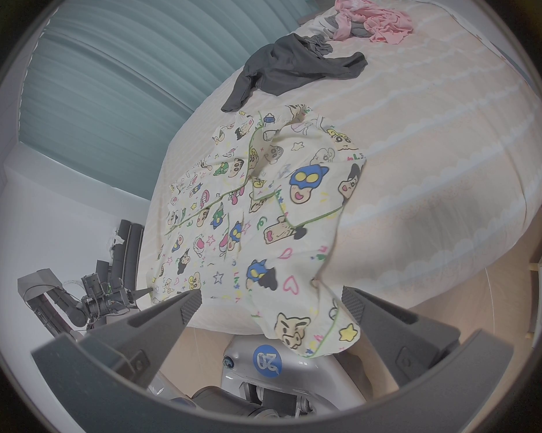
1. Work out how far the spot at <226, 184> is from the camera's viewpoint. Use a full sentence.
The picture puts the spot at <226, 184> at a depth of 315 mm.
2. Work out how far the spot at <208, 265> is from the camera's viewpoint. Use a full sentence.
The picture puts the spot at <208, 265> at a depth of 273 mm.
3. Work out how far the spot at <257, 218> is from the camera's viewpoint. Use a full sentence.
The picture puts the spot at <257, 218> at a depth of 235 mm.
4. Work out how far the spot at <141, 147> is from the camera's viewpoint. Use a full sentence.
The picture puts the spot at <141, 147> at a depth of 1316 mm.
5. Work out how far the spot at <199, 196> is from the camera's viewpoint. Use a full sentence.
The picture puts the spot at <199, 196> at a depth of 374 mm.
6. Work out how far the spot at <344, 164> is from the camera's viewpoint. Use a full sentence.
The picture puts the spot at <344, 164> at a depth of 170 mm.
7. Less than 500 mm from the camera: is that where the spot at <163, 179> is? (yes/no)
No
